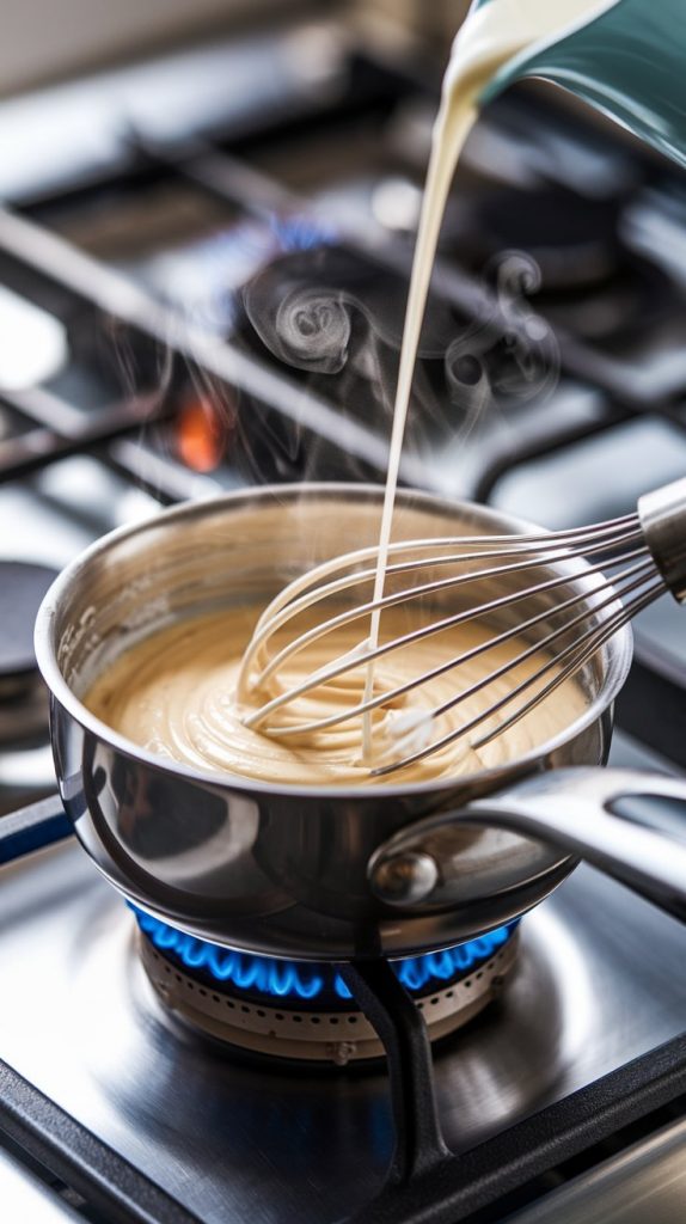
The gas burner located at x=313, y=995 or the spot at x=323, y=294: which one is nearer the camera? I'd say the gas burner located at x=313, y=995.
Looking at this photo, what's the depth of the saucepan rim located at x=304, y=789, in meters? The saucepan rim located at x=304, y=789 sits about 0.661 m away.
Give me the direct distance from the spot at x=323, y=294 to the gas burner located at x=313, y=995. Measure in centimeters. About 37.2 cm.
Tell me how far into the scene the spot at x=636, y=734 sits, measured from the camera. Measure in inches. Roughly 33.9 in.
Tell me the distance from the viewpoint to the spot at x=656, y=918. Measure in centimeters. The spot at x=656, y=918 sits about 80.3 cm away.
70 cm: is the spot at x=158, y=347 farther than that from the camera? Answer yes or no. yes
